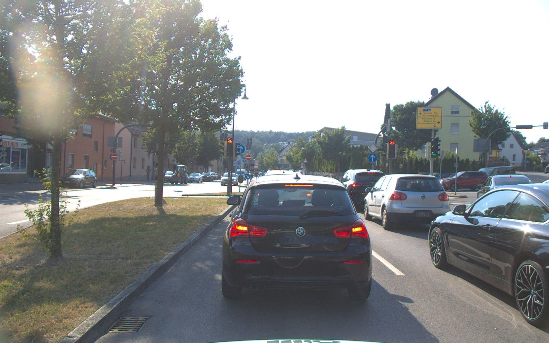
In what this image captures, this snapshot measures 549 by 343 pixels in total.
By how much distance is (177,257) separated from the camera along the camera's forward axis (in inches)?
300

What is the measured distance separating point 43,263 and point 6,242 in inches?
105

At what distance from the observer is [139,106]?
1704cm

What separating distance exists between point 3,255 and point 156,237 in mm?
2783

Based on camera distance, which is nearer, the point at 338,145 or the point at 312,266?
the point at 312,266

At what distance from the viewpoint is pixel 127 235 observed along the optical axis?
32.0 ft

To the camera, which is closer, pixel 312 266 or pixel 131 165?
pixel 312 266

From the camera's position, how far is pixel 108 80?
771 centimetres

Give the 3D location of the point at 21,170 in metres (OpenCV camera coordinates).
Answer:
(-20.44, 0.13, 36.69)

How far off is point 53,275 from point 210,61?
1053cm

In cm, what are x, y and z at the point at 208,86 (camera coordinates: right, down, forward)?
(-277, -307, 1804)

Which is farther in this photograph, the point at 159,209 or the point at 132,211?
the point at 159,209

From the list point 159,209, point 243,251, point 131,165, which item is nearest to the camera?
point 243,251

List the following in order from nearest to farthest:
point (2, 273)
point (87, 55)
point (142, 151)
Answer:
point (2, 273)
point (87, 55)
point (142, 151)

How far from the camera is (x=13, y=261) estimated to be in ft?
22.8

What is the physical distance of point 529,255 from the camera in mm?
5069

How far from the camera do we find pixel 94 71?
6006 millimetres

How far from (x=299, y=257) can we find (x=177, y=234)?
5.80m

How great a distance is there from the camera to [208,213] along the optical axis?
589 inches

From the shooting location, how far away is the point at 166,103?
49.1 ft

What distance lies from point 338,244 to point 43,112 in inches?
195

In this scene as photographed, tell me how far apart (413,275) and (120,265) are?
14.1 feet

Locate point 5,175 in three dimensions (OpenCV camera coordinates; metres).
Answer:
(-20.18, 0.46, 34.08)
